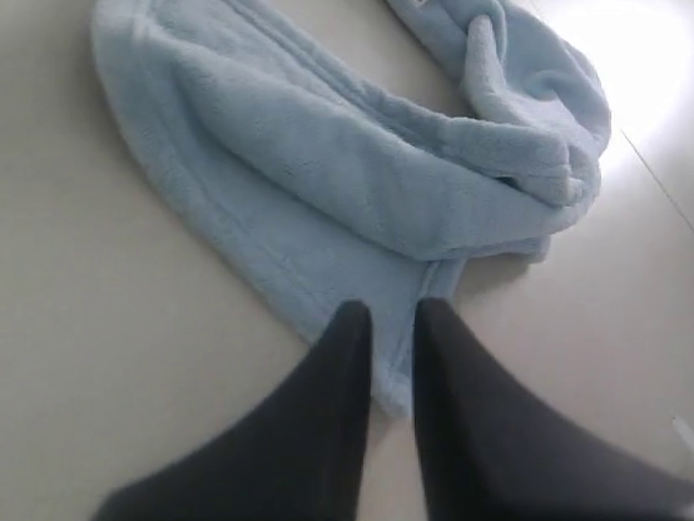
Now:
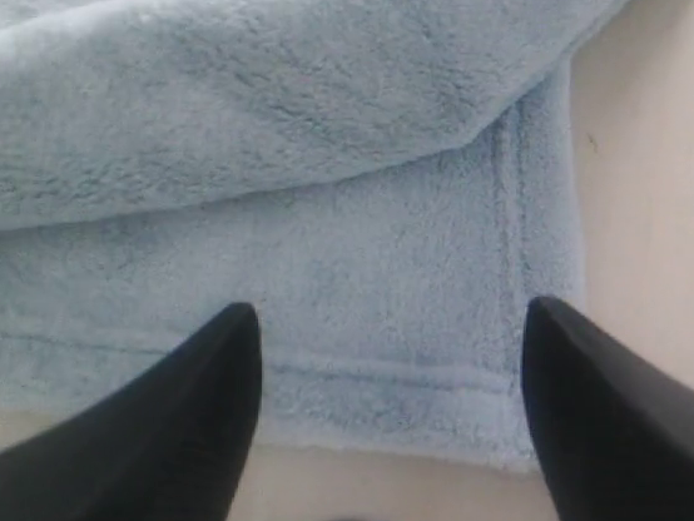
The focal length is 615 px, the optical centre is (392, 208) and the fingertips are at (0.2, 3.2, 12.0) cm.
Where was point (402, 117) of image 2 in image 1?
[411, 228]
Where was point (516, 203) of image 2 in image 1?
[422, 299]
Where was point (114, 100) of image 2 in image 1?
[324, 146]
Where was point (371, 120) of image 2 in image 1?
[403, 220]
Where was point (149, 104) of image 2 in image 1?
[337, 157]
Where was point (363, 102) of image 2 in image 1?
[407, 211]
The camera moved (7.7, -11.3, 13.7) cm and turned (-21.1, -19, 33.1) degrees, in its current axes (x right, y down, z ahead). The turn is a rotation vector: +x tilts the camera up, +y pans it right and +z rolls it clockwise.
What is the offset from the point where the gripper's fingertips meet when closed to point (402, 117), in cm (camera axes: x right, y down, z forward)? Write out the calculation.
Match in image 1: (411, 228)
Lens distortion: small
With the camera's turn undone = (411, 228) rotated by (21.1, 19, -33.1) degrees = (562, -82)
Parallax in y = -82 − 117 = -199 px
Pixels from centre = -82 − 208 = -290 px
Depth = (focal length × move down − pixels from centre × move ahead) / parallax = (615 × (-11.3) − (-290) × 13.7) / (-199) = (-6949.5 − (-3973)) / (-199) = -2976.5 / (-199) = 15.0 cm
Right of the camera = (x − centre x) × depth / focal length = (402 − 392) × 15.0 / 615 = 0.2 cm
Down from the camera = (y − centre y) × depth / focal length = (117 − 208) × 15.0 / 615 = -2.2 cm
From the fingertips = (right, down, depth) − fingertips = (0.2, -2.2, 15.0) − (0.2, 3.2, 12.0) = (0.0, -5.4, 3.0) cm
Would the fingertips close on that exact spot? no
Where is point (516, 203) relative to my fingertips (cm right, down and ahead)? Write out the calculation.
Match in image 1: (422, 299)
Lens distortion: small
With the camera's turn undone = (422, 299) rotated by (21.1, 19, -33.1) degrees = (613, -20)
Parallax in y = -20 − 203 = -223 px
Pixels from centre = -20 − 208 = -228 px
Depth = (focal length × move down − pixels from centre × move ahead) / parallax = (615 × (-11.3) − (-228) × 13.7) / (-223) = (-6949.5 − (-3123.6)) / (-223) = -3825.9 / (-223) = 17.2 cm
Right of the camera = (x − centre x) × depth / focal length = (516 − 392) × 17.2 / 615 = 3.5 cm
Down from the camera = (y − centre y) × depth / focal length = (203 − 208) × 17.2 / 615 = -0.1 cm
From the fingertips = (right, down, depth) − fingertips = (3.5, -0.1, 17.2) − (0.2, 3.2, 12.0) = (3.3, -3.3, 5.2) cm
Would the fingertips close on that exact spot? no
